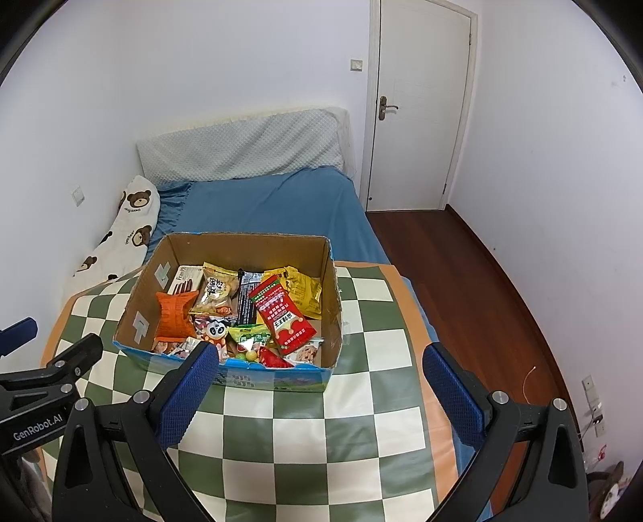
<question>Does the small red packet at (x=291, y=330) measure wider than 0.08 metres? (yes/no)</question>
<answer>No.</answer>
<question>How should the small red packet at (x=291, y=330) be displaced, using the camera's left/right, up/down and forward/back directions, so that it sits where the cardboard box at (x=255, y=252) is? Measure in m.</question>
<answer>Left 0.077 metres / up 0.121 metres / forward 0.096 metres.</answer>
